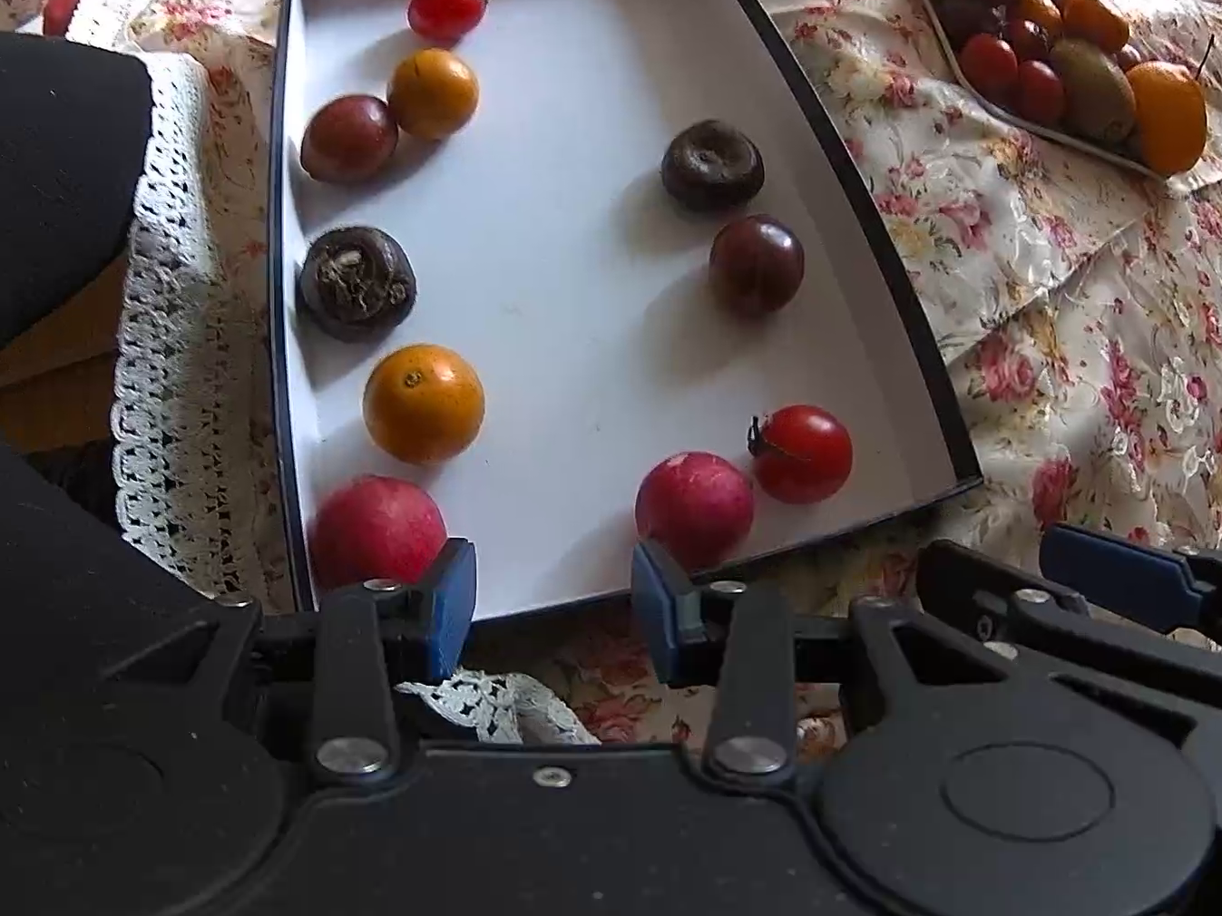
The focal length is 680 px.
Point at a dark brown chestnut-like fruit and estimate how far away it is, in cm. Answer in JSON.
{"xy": [358, 283], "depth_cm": 21.4}
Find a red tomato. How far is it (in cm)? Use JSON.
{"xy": [802, 451], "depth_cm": 20.1}
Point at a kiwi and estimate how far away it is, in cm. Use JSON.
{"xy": [1099, 95], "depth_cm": 23.8}
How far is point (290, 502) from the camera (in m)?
0.179
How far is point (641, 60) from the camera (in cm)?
28.4
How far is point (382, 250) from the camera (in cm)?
21.8
